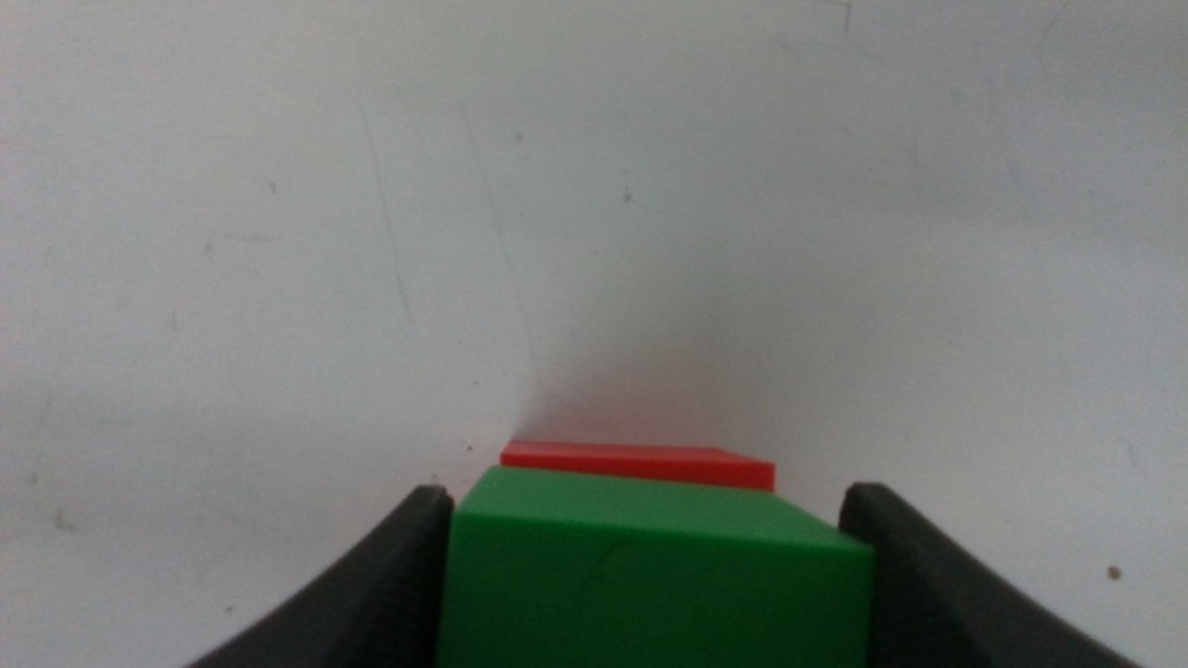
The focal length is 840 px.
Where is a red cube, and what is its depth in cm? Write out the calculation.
Position in the image: (639, 461)
Opposite edges: (506, 447), (774, 473)
Span in pixels = sqrt((774 - 506)^2 + (473 - 447)^2) = 269 px
Physical span: about 6.3 cm
Depth = focal length * physical span / span in pixels = 840 * 6.3 / 269 = 19.7 cm
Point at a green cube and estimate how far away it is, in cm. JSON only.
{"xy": [648, 576], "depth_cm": 10.2}
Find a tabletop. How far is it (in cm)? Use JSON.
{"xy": [401, 242], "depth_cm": 19.7}
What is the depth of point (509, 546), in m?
0.101
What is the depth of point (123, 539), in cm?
18.9
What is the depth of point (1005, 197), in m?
0.211
